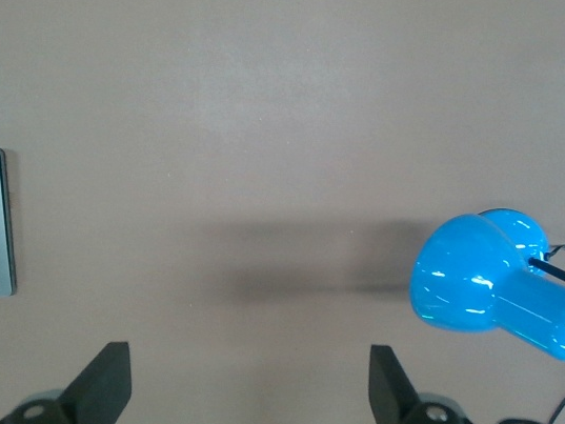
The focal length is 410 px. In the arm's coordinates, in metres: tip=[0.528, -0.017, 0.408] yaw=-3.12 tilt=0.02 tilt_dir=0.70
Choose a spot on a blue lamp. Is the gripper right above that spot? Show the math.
Blue lamp: at (473, 283)
Spot straight below the gripper: (274, 211)
Gap right in the image ≈ 0.172 m
Gap up in the image ≈ -0.032 m
Image right, in the arm's axes = (cos(yaw), sin(yaw)) = (cos(-3.12), sin(-3.12)) = (-1.000, -0.022)
Image up, in the arm's axes = (-sin(yaw), cos(yaw)) = (0.022, -1.000)
Move = gap right * image right + gap up * image up = 0.172 * (-1.000, -0.022) + (-0.032) * (0.022, -1.000) = (-0.173, 0.028) m
Goal = tip + move = (0.528, -0.017) + (-0.173, 0.028) = (0.355, 0.011) m
Length of the move = sqrt((-0.173)^2 + 0.028^2) = 0.175 m
Lined up (within 0.02 m)? 0.175 >= 0.02, so no
